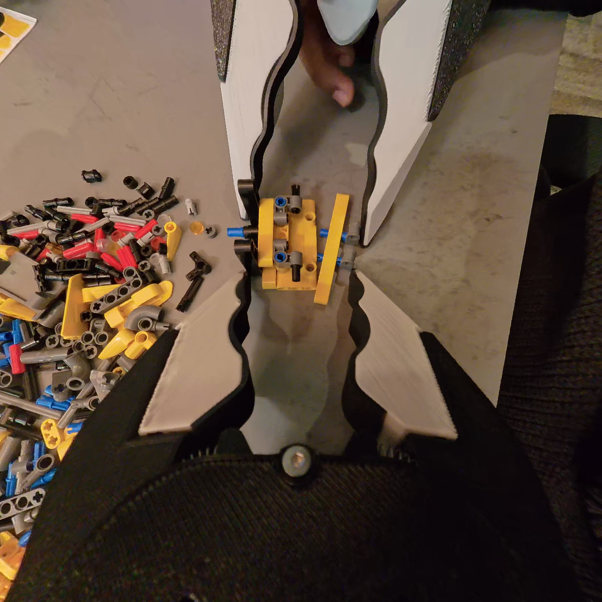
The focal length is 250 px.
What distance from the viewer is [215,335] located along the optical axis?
0.296 feet

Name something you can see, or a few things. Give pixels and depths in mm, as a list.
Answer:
- small yellow assembly (293, 240): 150 mm
- grey table (114, 114): 181 mm
- loose yellow beam (332, 247): 149 mm

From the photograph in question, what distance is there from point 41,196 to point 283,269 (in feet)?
0.564

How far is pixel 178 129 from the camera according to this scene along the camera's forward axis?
17.8 cm

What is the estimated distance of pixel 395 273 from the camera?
0.154 metres

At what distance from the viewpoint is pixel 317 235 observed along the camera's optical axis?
0.521ft

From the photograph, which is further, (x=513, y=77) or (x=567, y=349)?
(x=513, y=77)

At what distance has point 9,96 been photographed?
0.185 meters

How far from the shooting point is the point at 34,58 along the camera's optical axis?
0.633ft

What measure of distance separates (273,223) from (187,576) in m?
0.131

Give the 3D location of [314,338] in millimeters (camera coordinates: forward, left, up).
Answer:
(146, -8, -22)

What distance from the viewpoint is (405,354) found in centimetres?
8.3

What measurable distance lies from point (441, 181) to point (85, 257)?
0.232 meters

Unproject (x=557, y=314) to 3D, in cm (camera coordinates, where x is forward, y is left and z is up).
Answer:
(13.6, -13.8, -0.7)

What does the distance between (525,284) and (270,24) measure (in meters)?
0.190

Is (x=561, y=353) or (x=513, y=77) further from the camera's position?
(x=513, y=77)

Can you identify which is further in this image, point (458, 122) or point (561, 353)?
point (458, 122)

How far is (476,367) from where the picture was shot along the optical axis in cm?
14.1
